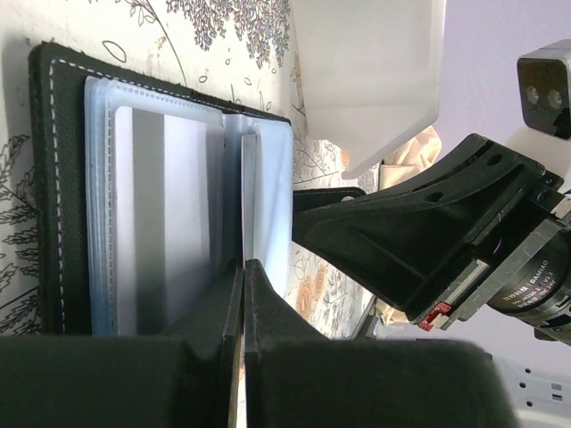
Prompt: Need depth of pixel column 303, row 61 from the camera.
Response: About 23.2 centimetres.

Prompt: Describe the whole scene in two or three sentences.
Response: A dark wallet-like holder with clear, bluish plastic sleeves lies open on a light surface decorated with plant drawings. Dark gripper fingers reach in at the bottom of the view, near the sleeves. On the right is a black robotic gripper or tool with a round mechanical part, and a pale translucent object is at the top.

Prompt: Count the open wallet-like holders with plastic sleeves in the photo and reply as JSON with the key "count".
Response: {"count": 1}

Prompt: Does the point at column 249, row 197 appear deeper in the image than pixel column 564, row 141?
Response: Nope.

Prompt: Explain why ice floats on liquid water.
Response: Ice floats because it is less dense than liquid water.

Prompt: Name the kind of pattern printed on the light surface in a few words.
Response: Leafy plant and floral drawings

Prompt: Which is further off, pixel column 252, row 50 or pixel column 533, row 303?
Response: Pixel column 533, row 303.

